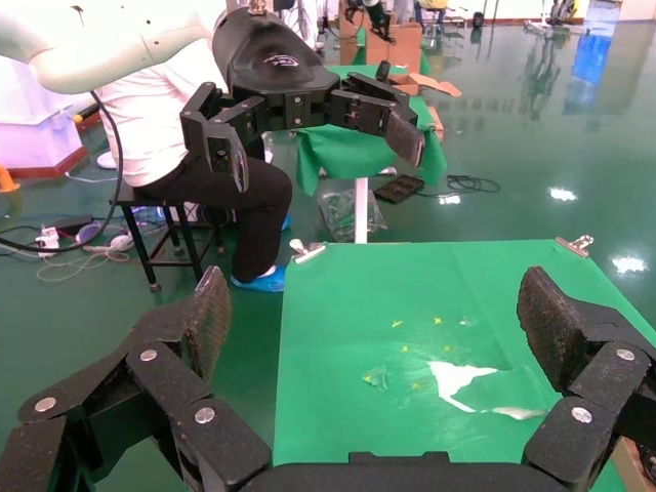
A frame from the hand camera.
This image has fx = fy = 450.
[request] What's the 3D distance the spot at 406,275 to the spot at 402,419?
[reply] Approximately 309 mm
[request] What's the 3D distance the spot at 413,388 to the spot at 383,292?
[reply] Approximately 210 mm
[request] What's the 3D distance the spot at 261,226 to the spot at 108,289?
[reply] Approximately 825 mm
